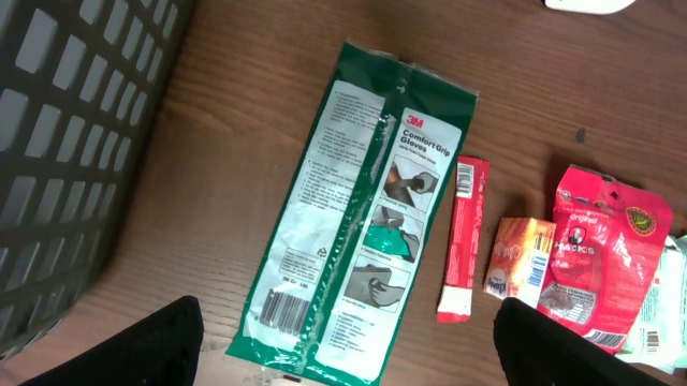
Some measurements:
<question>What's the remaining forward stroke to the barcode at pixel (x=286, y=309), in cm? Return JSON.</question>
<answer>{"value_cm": 15.4}</answer>
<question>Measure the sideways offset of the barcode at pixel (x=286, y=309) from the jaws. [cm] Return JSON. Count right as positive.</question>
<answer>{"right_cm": -5.1}</answer>
